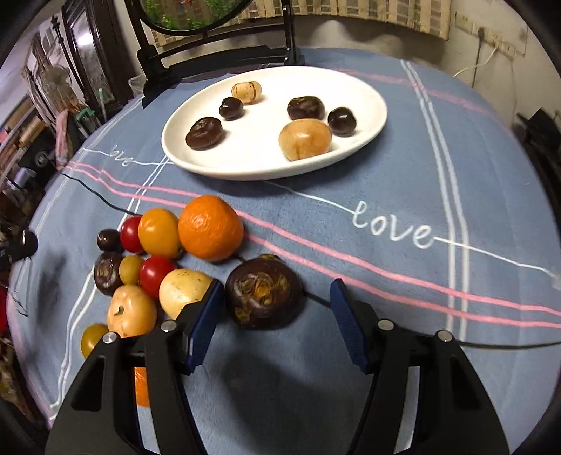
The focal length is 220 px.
Query: Compute the depth of the point at 421,277 in camera coordinates. Measure in inches. Leave out the unit.
Result: 4.7
Query: How far is it from the point at 451,302 over to the point at 273,103 in inches? Leave out the unit.
Result: 11.3
Query: I'm checking: the point at 451,302 further than 2.5 inches from the camera? Reply YES or NO.
Result: YES.
Query: please estimate depth for the point at 309,150
Measure in inches. Leave out the unit.
Result: 6.2
